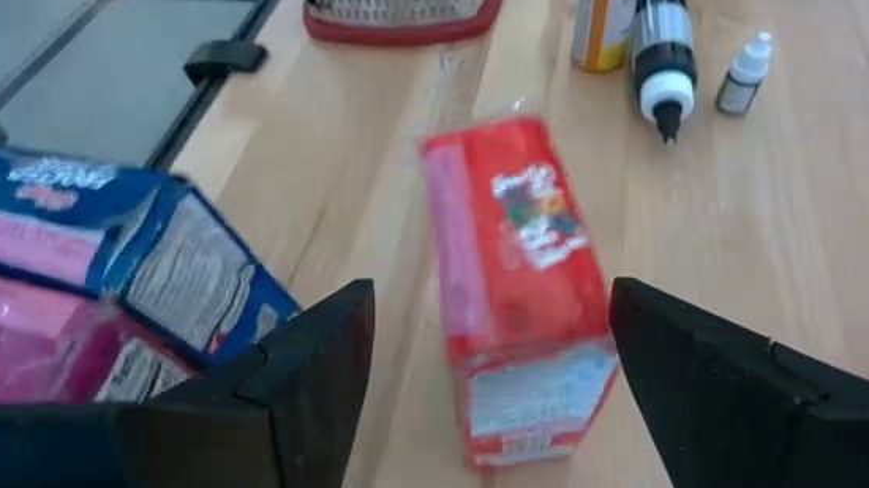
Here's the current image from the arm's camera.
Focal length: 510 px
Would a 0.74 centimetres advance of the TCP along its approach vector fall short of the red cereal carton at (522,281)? yes
